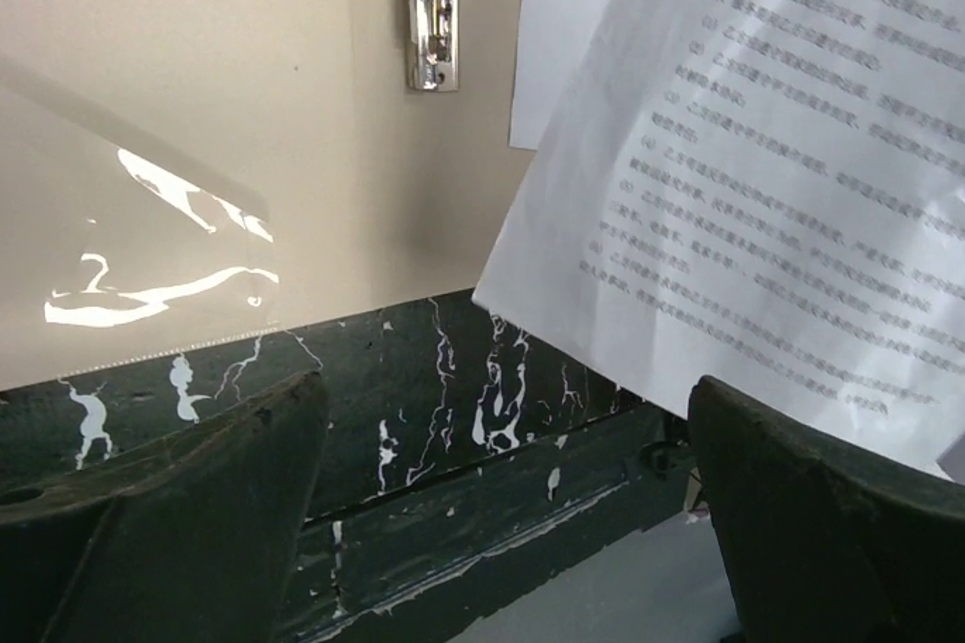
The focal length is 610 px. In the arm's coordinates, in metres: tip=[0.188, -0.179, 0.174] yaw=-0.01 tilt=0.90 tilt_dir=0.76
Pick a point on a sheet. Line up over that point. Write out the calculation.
Sheet: at (814, 224)
Spot straight below the gripper: (261, 271)
Gap right in the picture ≈ 0.126 m
Gap up in the picture ≈ 0.028 m
Picture right, in the arm's axes = (cos(yaw), sin(yaw)) = (cos(-0.01), sin(-0.01)) = (1.000, -0.010)
Picture up, in the arm's axes = (-sin(yaw), cos(yaw)) = (0.010, 1.000)
Move = gap right · picture right + gap up · picture up = 0.126 · (1.000, -0.010) + 0.028 · (0.010, 1.000) = (0.126, 0.027) m
New position = tip + move = (0.188, -0.179) + (0.126, 0.027) = (0.314, -0.152) m
Distance to move = √(0.126² + 0.027²) = 0.129 m
Lined up before the move (within 0.02 m)? 0.129 ≥ 0.02, so no
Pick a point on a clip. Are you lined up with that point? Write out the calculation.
Clip: at (433, 65)
Spot straight below the gripper: (261, 271)
Gap right in the picture ≈ 0.089 m
Gap up in the picture ≈ 0.087 m
Picture right, in the arm's axes = (cos(yaw), sin(yaw)) = (cos(-0.01), sin(-0.01)) = (1.000, -0.010)
Picture up, in the arm's axes = (-sin(yaw), cos(yaw)) = (0.010, 1.000)
Move = gap right · picture right + gap up · picture up = 0.089 · (1.000, -0.010) + 0.087 · (0.010, 1.000) = (0.090, 0.086) m
New position = tip + move = (0.188, -0.179) + (0.090, 0.086) = (0.278, -0.093) m
Distance to move = √(0.090² + 0.086²) = 0.124 m
Lined up (within 0.02 m)? 0.124 ≥ 0.02, so no
